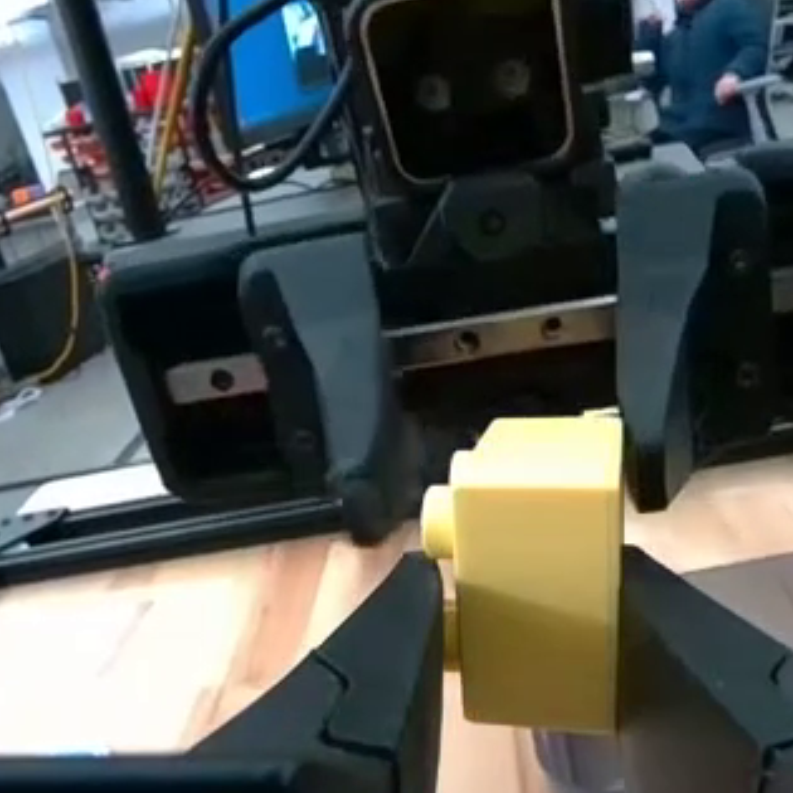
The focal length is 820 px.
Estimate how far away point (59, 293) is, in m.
4.385
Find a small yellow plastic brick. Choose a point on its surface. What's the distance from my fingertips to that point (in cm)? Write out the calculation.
Where the fingertips would meet: at (525, 583), depth ≈ 11.0 cm
Small yellow plastic brick: at (524, 517), depth ≈ 9.2 cm
Forward = object depth − fingertip depth = 9.2 − 11.0 = -1.8 cm
Right of the fingertips ≈ -0.2 cm
Down from the fingertips ≈ -1.0 cm
Straight-line distance = √(forward² + right² + down²) = √((-1.8)² + (-0.2)² + (-1.0)²) = 2.1 cm
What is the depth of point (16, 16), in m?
4.742
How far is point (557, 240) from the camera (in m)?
0.185
